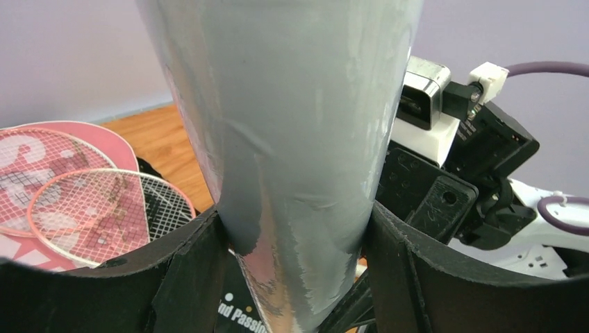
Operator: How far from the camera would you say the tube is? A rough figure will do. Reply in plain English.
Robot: The tube lies at roughly 0.06 metres from the camera.
